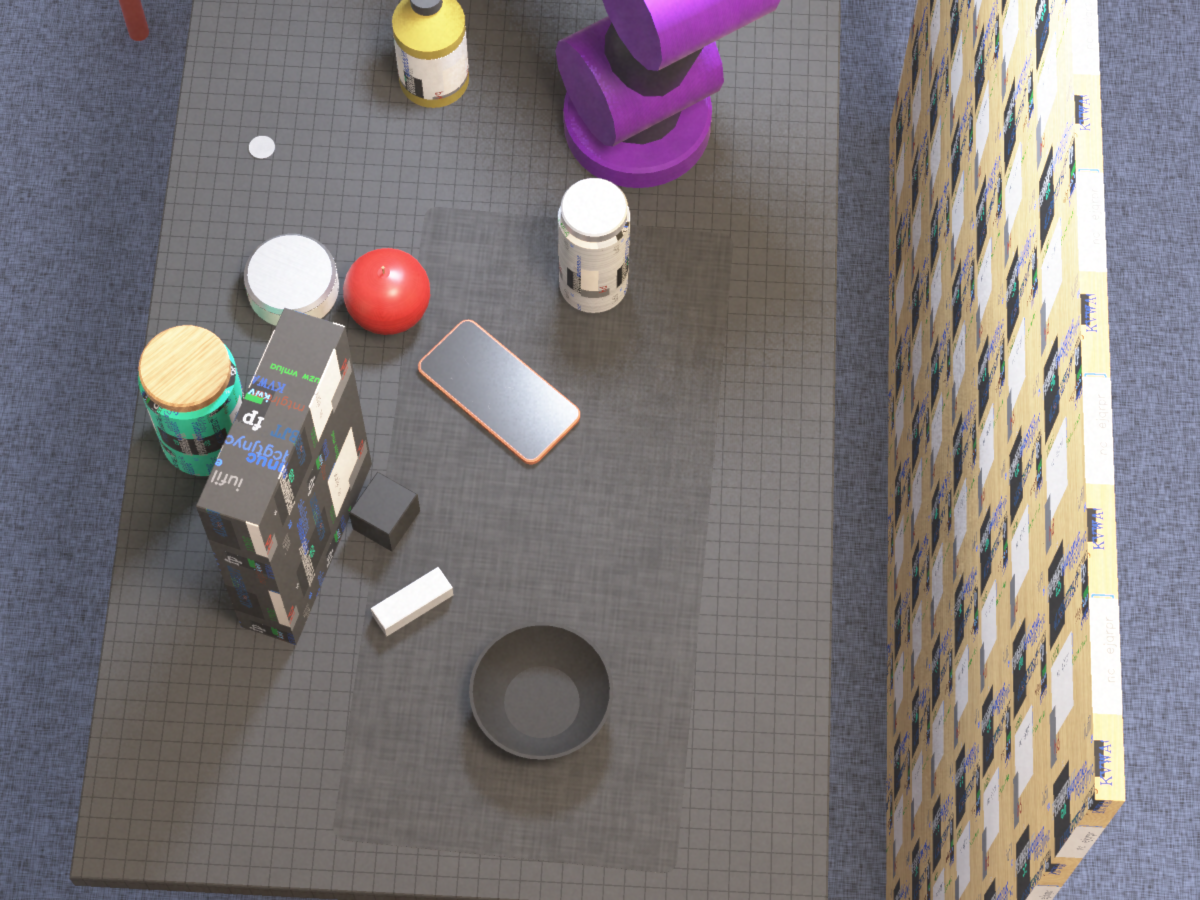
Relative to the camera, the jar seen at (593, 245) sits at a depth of 2.2 meters.
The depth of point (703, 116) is 2.3 meters.
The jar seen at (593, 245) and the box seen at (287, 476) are 0.4 meters apart.
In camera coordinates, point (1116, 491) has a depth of 3.1 meters.
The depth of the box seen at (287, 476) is 1.9 meters.
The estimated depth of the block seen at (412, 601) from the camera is 2.2 meters.
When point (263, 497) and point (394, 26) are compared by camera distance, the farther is point (394, 26).
